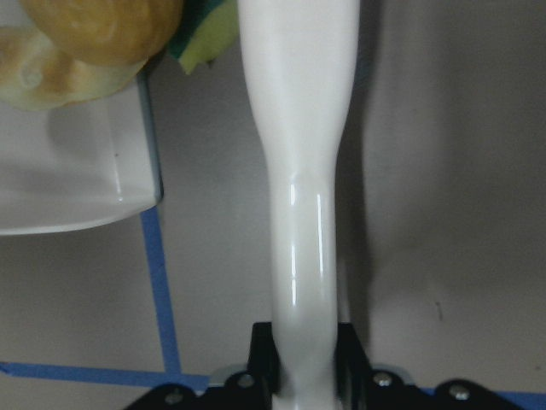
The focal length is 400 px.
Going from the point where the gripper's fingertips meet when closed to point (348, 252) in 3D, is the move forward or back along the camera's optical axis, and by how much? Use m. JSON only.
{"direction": "forward", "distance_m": 0.025}

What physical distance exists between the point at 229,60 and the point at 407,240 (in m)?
0.115

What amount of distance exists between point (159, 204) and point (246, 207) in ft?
0.151

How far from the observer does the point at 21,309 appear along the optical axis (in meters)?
0.234

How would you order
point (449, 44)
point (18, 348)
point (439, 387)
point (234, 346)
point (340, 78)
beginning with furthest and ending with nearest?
point (18, 348) → point (234, 346) → point (449, 44) → point (340, 78) → point (439, 387)

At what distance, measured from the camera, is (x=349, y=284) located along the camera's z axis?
0.189 metres

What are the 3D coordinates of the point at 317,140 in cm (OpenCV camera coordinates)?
(1.4, -2.1, 12.8)

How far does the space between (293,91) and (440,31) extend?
0.258ft

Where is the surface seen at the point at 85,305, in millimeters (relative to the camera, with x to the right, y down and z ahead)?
(-106, 56, 223)

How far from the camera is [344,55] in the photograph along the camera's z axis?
0.127m

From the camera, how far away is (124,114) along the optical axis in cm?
19.5

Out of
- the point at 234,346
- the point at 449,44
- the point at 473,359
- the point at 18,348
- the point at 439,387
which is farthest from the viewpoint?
the point at 18,348

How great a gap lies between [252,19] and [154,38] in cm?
5.2

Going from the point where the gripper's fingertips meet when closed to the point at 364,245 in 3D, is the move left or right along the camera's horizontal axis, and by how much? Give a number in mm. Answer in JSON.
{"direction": "right", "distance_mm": 30}

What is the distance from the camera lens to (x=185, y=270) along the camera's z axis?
0.675 ft

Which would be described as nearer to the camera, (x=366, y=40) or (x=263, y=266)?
(x=366, y=40)

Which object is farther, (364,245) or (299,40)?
(364,245)

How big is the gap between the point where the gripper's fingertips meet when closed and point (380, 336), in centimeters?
5.0

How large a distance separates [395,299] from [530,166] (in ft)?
0.264

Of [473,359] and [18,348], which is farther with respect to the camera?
[18,348]

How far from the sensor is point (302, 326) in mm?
130

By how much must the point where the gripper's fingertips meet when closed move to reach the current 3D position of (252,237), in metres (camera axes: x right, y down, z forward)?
(-0.023, -0.042, 0.034)

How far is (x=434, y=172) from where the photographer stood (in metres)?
0.171

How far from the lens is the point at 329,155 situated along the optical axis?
5.13 inches

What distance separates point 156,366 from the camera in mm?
221

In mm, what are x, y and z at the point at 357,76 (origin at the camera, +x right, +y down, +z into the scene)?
(36, -56, 171)
